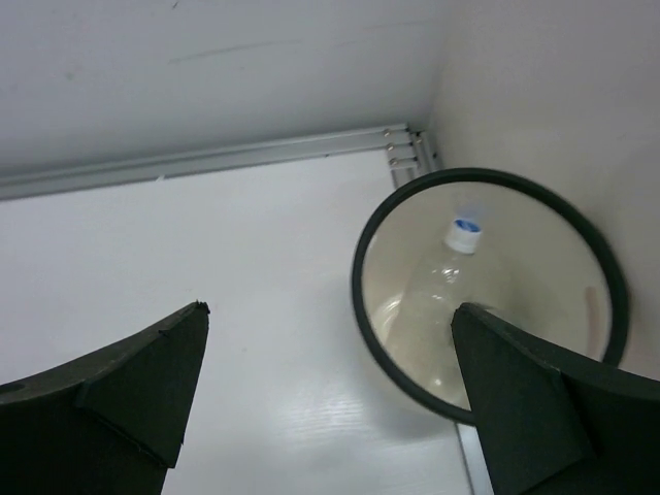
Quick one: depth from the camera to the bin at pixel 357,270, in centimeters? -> It's roughly 29.0 centimeters from the lens.
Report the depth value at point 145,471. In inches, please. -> It's about 3.9 inches away.
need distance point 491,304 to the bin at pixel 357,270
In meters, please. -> ~0.166 meters
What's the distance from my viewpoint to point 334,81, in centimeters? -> Approximately 58.7 centimeters.
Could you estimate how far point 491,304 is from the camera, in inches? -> It's roughly 15.1 inches from the lens.
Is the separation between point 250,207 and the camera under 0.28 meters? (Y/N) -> N
